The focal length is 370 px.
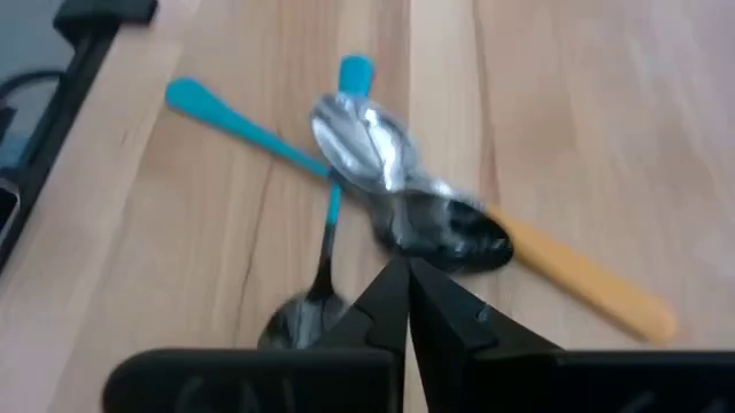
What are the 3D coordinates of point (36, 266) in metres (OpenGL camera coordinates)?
(-0.153, -0.027, -0.169)

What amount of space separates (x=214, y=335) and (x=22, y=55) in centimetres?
21.3

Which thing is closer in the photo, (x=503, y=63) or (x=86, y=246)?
(x=86, y=246)

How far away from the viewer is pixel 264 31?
234mm

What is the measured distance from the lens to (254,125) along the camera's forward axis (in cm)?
19.9

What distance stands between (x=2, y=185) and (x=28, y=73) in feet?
0.238

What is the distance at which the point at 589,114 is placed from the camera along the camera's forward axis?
0.211m

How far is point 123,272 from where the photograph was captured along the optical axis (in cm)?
16.9

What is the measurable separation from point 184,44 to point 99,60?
50 mm

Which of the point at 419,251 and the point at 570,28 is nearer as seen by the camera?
the point at 419,251

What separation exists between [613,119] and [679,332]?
4.52 inches

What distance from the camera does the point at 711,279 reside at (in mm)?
172

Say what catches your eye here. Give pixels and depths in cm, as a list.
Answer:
- orange-handled spoon (580, 279): 16.8 cm

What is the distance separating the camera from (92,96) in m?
0.210

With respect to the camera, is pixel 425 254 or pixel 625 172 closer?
pixel 425 254

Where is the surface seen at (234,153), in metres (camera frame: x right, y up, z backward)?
(-0.071, 0.029, -0.196)

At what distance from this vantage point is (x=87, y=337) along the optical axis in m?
0.157

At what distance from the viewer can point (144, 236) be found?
176 mm
